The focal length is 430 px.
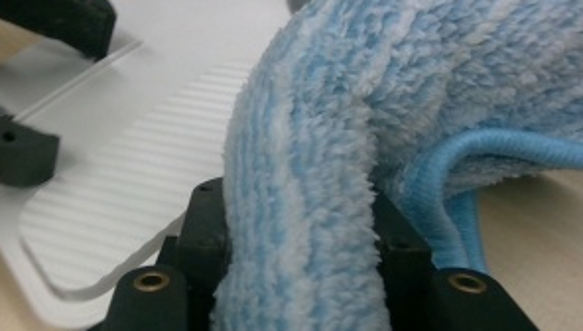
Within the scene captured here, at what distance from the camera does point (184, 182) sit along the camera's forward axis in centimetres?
11.7

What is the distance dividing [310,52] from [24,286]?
9.3 cm

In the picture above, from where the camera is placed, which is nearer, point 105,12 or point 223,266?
point 223,266

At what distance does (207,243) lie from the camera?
71 millimetres

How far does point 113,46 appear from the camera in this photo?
0.159 m

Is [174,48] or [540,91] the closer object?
[540,91]

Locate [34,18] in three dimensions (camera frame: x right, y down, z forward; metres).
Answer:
(-0.088, -0.051, 0.140)

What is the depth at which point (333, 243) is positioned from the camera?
2.64 inches

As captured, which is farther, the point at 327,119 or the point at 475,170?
the point at 475,170

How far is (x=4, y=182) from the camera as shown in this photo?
110mm

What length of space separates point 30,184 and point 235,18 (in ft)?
0.310

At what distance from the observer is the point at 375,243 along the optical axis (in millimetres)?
74

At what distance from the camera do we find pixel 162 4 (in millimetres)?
173

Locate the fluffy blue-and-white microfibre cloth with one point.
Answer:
(422,77)

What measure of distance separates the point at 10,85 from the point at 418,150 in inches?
5.79

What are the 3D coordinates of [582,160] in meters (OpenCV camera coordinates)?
(0.054, -0.001, 0.086)

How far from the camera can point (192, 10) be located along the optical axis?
0.169 metres

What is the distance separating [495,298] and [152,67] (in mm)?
128
